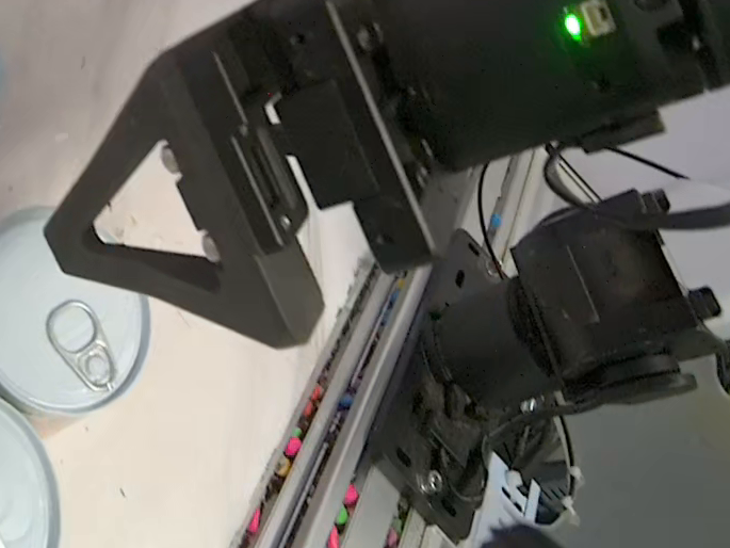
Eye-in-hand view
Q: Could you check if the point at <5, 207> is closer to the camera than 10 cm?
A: Nope.
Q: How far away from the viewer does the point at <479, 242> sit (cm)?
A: 59.0 cm.
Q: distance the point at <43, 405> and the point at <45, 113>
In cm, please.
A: 17.2 cm.
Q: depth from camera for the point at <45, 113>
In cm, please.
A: 34.4 cm.
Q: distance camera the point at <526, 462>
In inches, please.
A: 20.5 in.
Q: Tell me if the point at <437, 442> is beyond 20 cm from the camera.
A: Yep.
